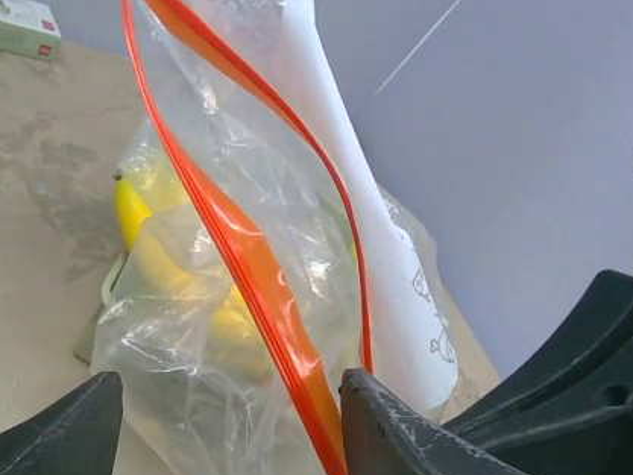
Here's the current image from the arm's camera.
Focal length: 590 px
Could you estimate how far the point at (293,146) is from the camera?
The distance from the camera to the point at (293,146) is 15.8cm.

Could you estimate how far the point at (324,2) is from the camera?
The distance from the camera to the point at (324,2) is 83.1cm.

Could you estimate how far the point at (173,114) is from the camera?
The distance from the camera to the point at (173,114) is 16.1cm.

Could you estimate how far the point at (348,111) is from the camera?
The distance from the camera to the point at (348,111) is 105.3cm.

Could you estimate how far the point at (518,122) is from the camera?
The distance from the camera to the point at (518,122) is 87.3cm.

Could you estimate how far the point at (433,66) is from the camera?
The distance from the camera to the point at (433,66) is 97.7cm.

